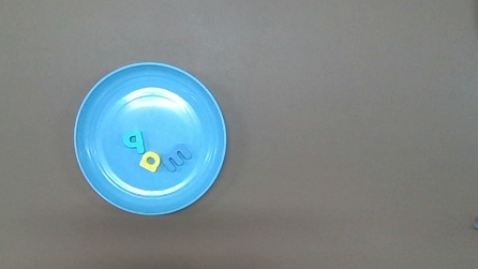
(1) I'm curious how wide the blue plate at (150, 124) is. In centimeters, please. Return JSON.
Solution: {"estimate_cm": 19.6}
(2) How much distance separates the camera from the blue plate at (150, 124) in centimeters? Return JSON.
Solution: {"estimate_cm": 55.5}
